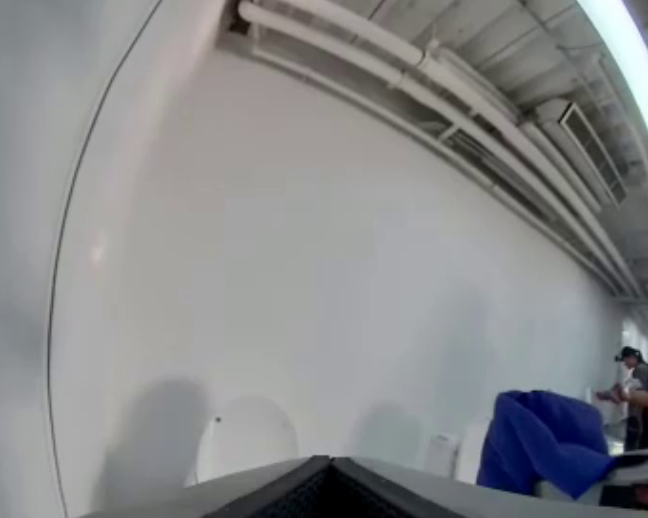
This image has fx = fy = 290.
- Looking at this photo, is the spot at 378,404 or the spot at 586,298 farther from where the picture was taken?
- It's the spot at 586,298.
- Looking at this photo, is the spot at 574,286 or the spot at 549,109 farther from where the picture was taken?
- It's the spot at 574,286.
- Looking at this photo, is the spot at 523,372 or the spot at 265,341 farther from where the picture was taken?
- It's the spot at 523,372.
- 8 feet — is the spot at 321,429 closer than that to the camera?
- Yep.
- how far away is the spot at 321,429 from the spot at 549,109
- Straight line: 8.4 feet.
- Distance, the spot at 265,341 to the spot at 574,286?
- That's roughly 12.4 feet.
